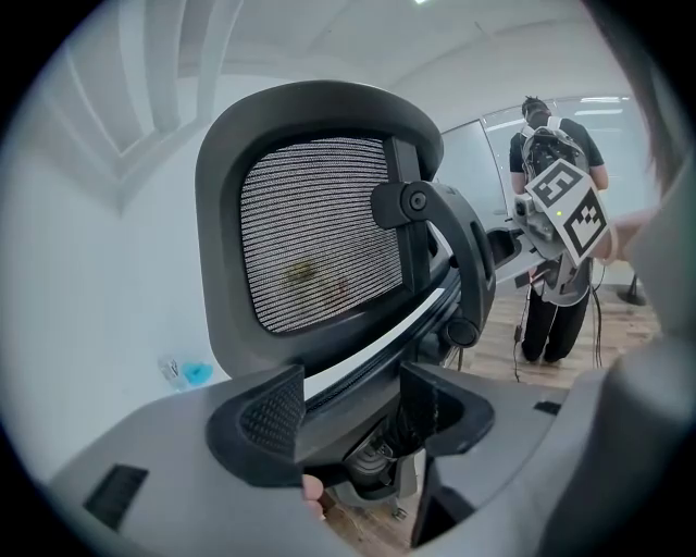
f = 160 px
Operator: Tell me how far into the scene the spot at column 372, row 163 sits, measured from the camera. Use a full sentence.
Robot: Seen from the camera, the spot at column 372, row 163 lies at a depth of 10.8 cm.
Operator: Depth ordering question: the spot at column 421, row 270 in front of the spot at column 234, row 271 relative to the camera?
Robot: No
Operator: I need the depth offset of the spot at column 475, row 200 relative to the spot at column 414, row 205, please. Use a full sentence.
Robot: The spot at column 475, row 200 is farther from the camera than the spot at column 414, row 205 by 169.4 cm.
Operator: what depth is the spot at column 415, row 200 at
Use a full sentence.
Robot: The spot at column 415, row 200 is at a depth of 10.4 cm.
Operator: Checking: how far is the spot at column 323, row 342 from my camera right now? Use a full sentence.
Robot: The camera's distance to the spot at column 323, row 342 comes out to 9.6 cm.
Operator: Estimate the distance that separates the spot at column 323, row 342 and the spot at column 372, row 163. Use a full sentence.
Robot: The spot at column 323, row 342 and the spot at column 372, row 163 are 13.1 cm apart.
